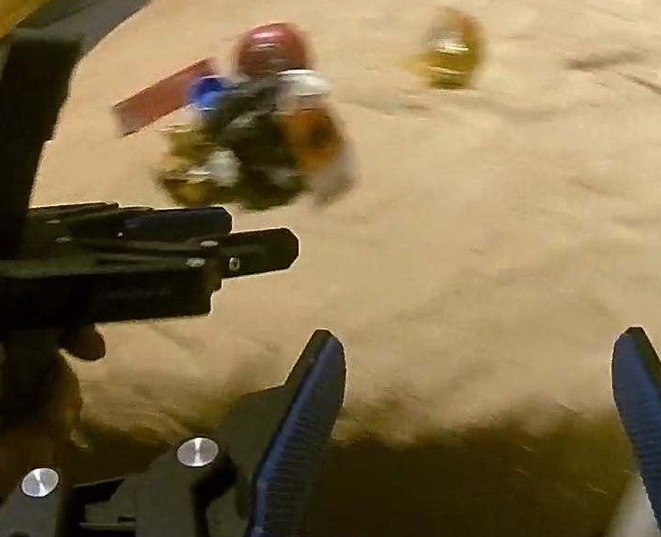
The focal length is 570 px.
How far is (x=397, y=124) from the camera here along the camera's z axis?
0.446 meters

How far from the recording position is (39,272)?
0.632 ft

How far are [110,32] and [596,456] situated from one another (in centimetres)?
116.0

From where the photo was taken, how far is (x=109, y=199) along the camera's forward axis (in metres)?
0.537

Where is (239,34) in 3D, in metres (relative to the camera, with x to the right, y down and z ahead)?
(-0.140, -0.316, 0.744)

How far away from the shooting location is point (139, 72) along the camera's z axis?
0.778 m

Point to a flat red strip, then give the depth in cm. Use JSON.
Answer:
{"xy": [163, 99], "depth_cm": 61.8}

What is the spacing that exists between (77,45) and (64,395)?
0.480ft

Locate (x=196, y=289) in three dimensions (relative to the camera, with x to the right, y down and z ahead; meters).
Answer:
(-0.053, 0.009, 0.218)

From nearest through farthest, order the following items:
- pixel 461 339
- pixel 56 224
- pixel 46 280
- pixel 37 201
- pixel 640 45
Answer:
pixel 46 280
pixel 56 224
pixel 461 339
pixel 640 45
pixel 37 201

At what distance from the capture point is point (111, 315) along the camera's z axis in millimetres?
209

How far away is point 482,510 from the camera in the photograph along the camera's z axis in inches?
11.95

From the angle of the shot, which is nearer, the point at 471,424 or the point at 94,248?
the point at 94,248

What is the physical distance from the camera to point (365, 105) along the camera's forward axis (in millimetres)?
486

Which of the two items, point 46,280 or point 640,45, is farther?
point 640,45

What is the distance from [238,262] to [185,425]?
0.463 feet

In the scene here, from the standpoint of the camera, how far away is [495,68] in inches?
18.05

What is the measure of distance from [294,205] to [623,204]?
0.231 meters
